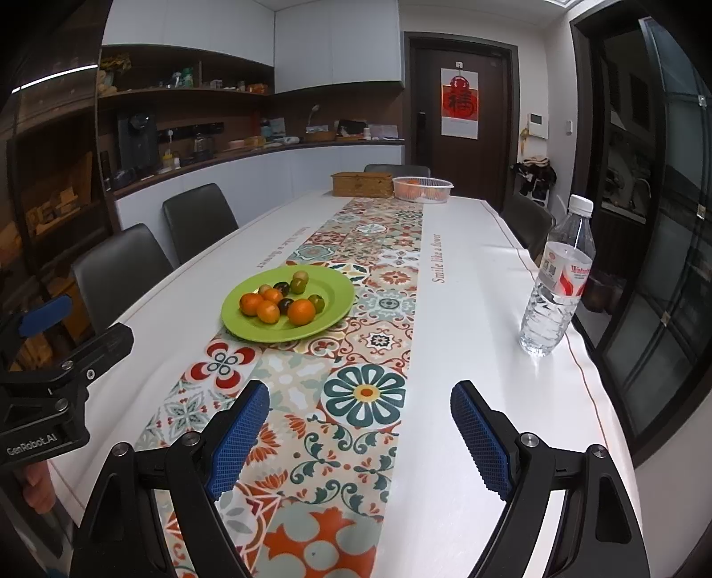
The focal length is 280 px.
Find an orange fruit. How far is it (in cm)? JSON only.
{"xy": [302, 311], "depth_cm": 37.3}
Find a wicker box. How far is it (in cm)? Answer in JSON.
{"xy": [377, 185], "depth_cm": 107.7}
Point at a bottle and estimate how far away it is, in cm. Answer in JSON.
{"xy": [569, 251], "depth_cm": 24.6}
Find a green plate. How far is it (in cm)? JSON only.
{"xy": [329, 283], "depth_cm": 47.4}
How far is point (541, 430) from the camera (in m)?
0.235
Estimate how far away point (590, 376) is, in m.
0.280
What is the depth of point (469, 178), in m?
2.168
